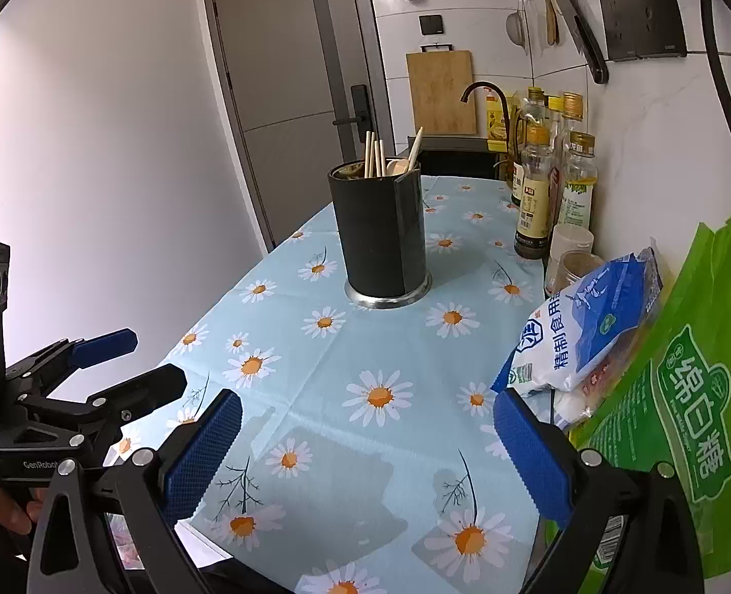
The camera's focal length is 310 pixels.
### What distance is point (535, 488) from the camera at?
6.8 centimeters.

### Depth of point (443, 360) from the viewer?
31.0 centimeters.

### How far off is point (213, 101) from whoever took this picture?
135.7 centimeters.

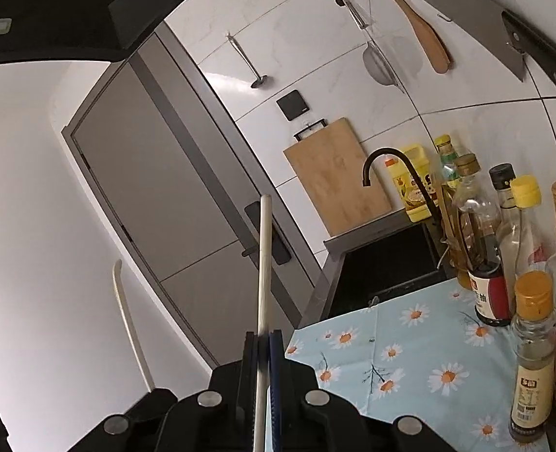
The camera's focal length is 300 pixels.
### What distance is point (467, 348) from the camera at?
36.1 centimeters.

### Depth of point (469, 390) from the viewer?
29.2 centimeters.

### How far off is point (190, 33) from whoever took this picture?
101.2 centimeters.

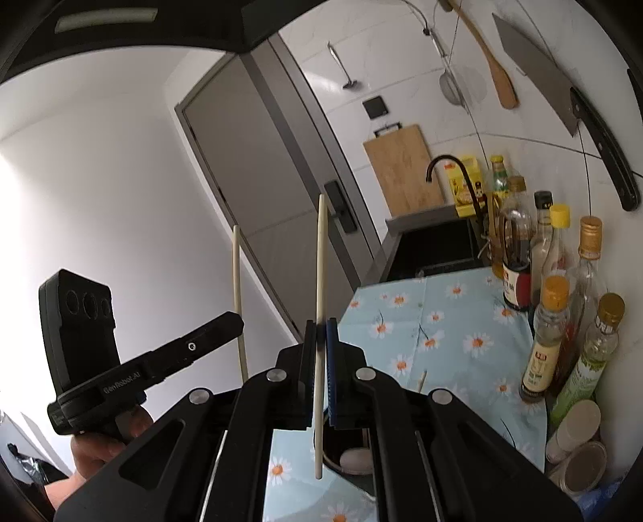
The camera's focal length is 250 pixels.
### What distance is point (395, 291) from the camera at?
66.3 centimeters.

### Depth of point (179, 229) from the viewer?
132.6 centimeters.

### How far off is point (374, 219) from whoever took this picture?
115.2 centimeters.

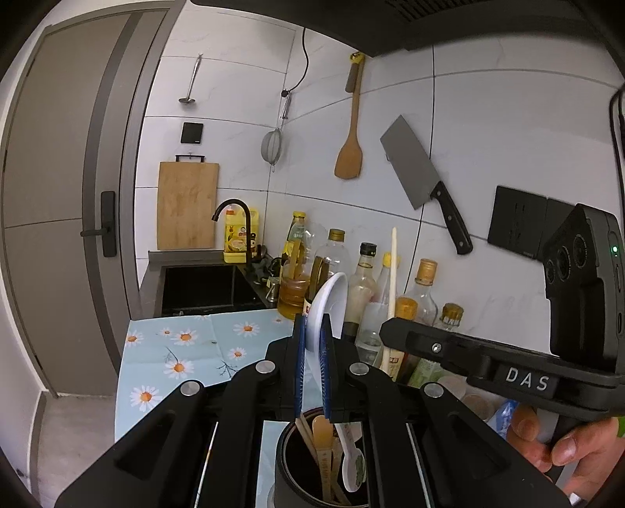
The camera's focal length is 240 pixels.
### What distance is point (489, 180) from the camera at?
28.2 centimeters.

### Depth of point (286, 54) from the viewer?
83.6 centimeters.

### How far off is point (456, 119) from whoever took this picture?
31.0 centimeters.

